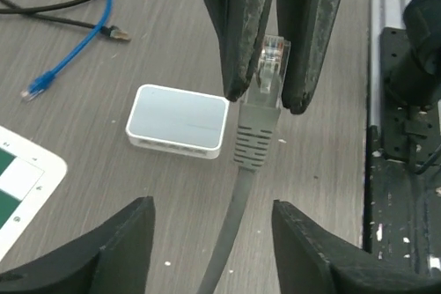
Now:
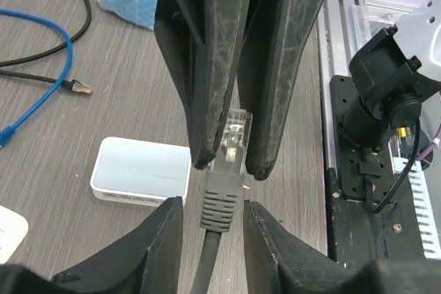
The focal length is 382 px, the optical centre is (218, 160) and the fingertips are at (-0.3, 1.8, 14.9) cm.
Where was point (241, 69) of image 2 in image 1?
out of view
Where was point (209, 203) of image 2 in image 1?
[242, 138]
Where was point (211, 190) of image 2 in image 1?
[244, 124]
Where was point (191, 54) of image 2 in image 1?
out of view
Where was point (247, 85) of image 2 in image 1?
[285, 10]
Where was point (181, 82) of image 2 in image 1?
[216, 11]
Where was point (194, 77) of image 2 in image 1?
[229, 5]
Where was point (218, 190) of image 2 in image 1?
[252, 125]
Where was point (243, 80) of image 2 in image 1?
[282, 7]
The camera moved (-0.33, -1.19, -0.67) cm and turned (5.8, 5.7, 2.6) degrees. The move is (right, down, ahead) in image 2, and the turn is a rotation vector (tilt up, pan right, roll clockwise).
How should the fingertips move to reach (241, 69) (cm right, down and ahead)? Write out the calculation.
Same point in image 1: out of view, so can't triangulate
Depth by eye ≈ 15.2 cm
Right of the camera = (x - centre x) * depth / focal length = (241 - 218) * 15.2 / 382 = 0.9 cm
Down from the camera = (y - centre y) * depth / focal length = (69 - 160) * 15.2 / 382 = -3.6 cm
Offset = (right, down, depth) - fingertips = (0.9, -3.6, 15.2) - (-0.3, 1.8, 14.9) = (1.2, -5.4, 0.3) cm
Between the fingers? no
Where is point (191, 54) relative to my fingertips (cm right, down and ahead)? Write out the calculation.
Same point in image 1: out of view, so can't triangulate
Depth by eye ≈ 14.8 cm
Right of the camera = (x - centre x) * depth / focal length = (191 - 218) * 14.8 / 382 = -1.0 cm
Down from the camera = (y - centre y) * depth / focal length = (54 - 160) * 14.8 / 382 = -4.1 cm
Offset = (right, down, depth) - fingertips = (-1.0, -4.1, 14.8) - (-0.3, 1.8, 14.9) = (-0.7, -5.9, -0.1) cm
Between the fingers? no
